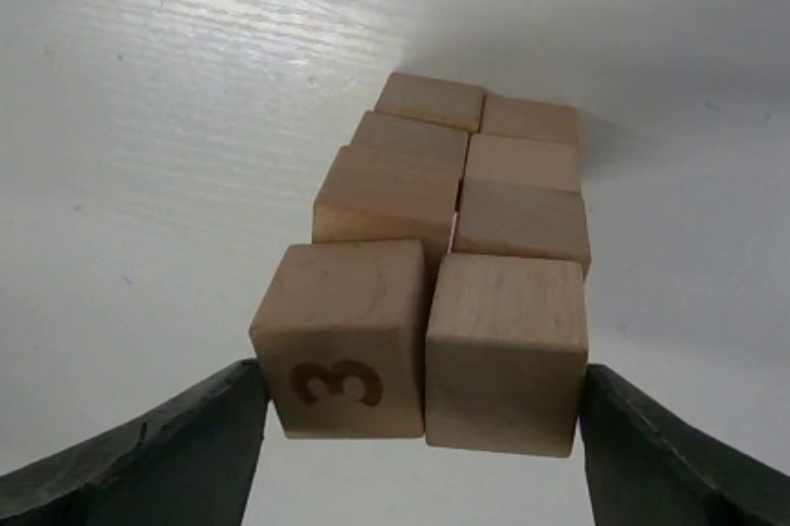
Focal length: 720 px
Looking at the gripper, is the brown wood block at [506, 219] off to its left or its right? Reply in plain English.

Right for the brown wood block at [506, 219].

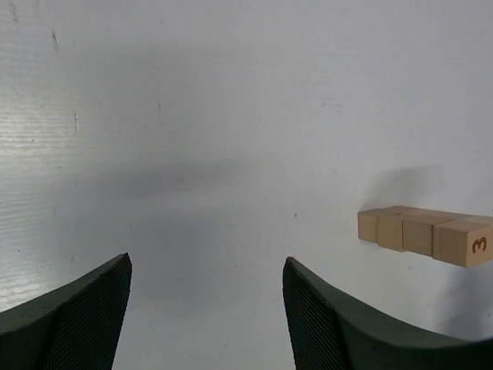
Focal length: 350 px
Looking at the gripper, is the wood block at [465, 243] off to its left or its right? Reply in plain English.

Right for the wood block at [465, 243].

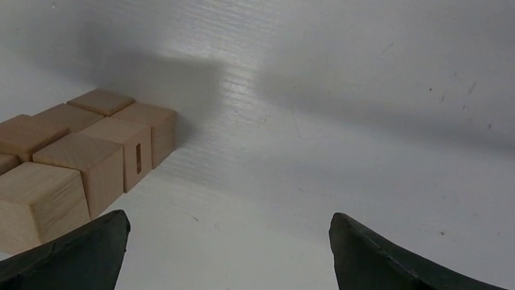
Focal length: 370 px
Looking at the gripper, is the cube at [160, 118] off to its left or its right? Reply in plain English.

Left for the cube at [160, 118].

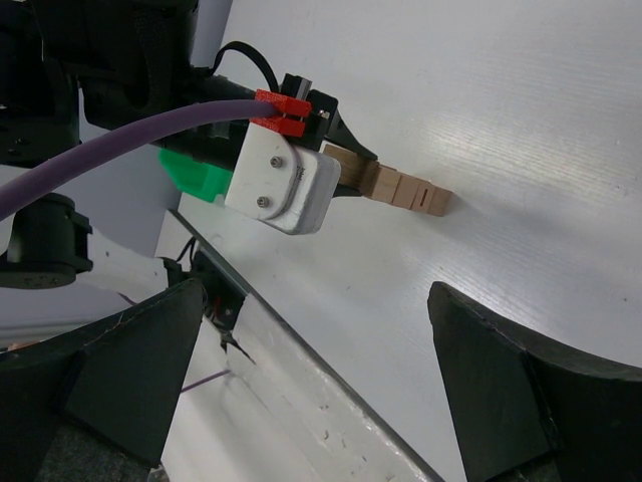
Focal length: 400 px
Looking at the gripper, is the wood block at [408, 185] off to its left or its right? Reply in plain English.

Right for the wood block at [408, 185].

